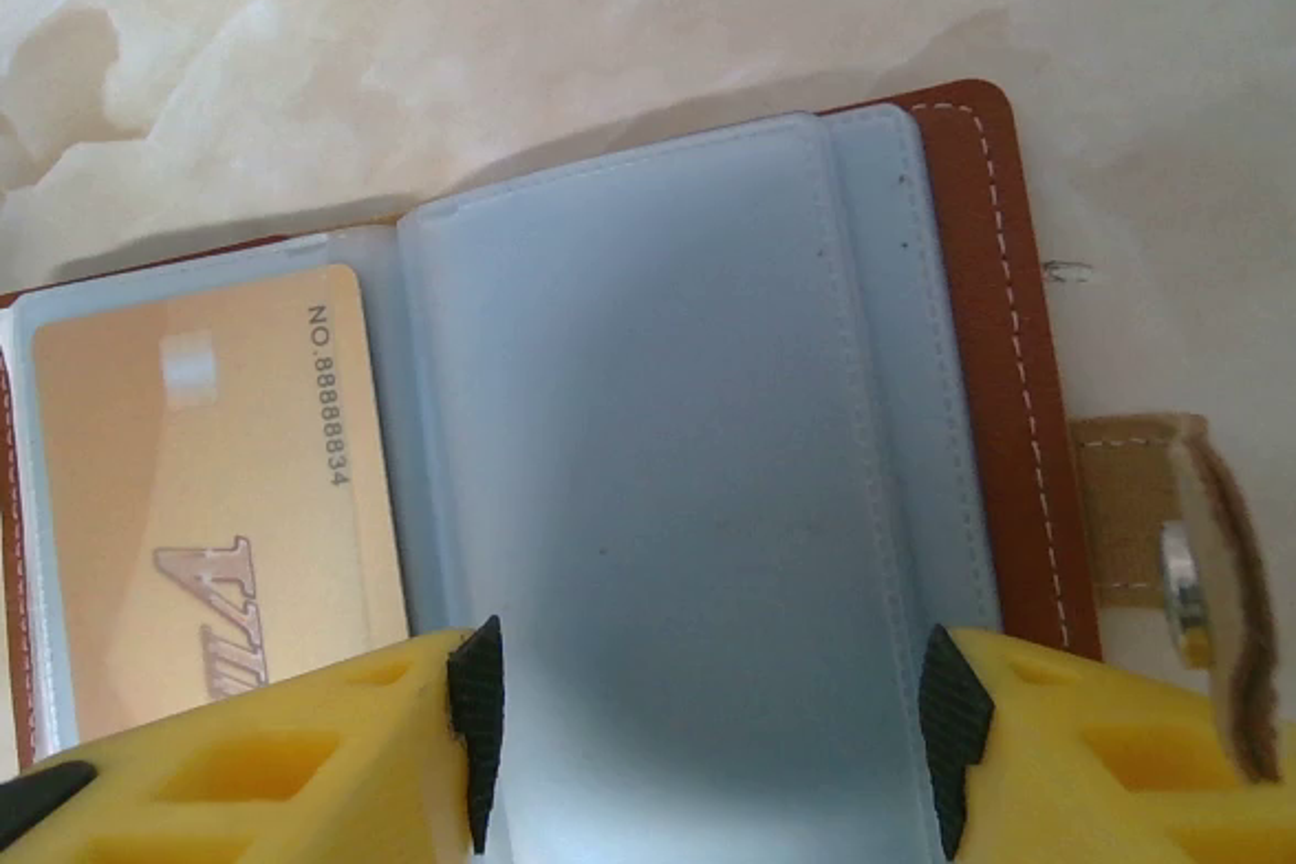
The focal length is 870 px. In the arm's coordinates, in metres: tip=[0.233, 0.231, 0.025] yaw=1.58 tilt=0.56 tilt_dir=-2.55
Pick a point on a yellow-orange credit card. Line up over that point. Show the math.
Yellow-orange credit card: pixel (212, 439)
Where the gripper would land: (734, 647)
Error right in the image ≈ -0.076 m
Error up in the image ≈ 0.022 m
Image right, in the arm's axes = (cos(yaw), sin(yaw)) = (cos(1.58), sin(1.58)) = (-0.009, 1.000)
Image up, in the arm's axes = (-sin(yaw), cos(yaw)) = (-1.000, -0.009)
Move = error right · image right + error up · image up = -0.076 · (-0.009, 1.000) + 0.022 · (-1.000, -0.009) = (-0.021, -0.076) m
Target = tip + move = (0.233, 0.231) + (-0.021, -0.076) = (0.212, 0.155) m
Distance to move = √((-0.021)² + (-0.076)²) = 0.079 m
Lined up before the move (within 0.02 m)? 0.079 ≥ 0.02, so no
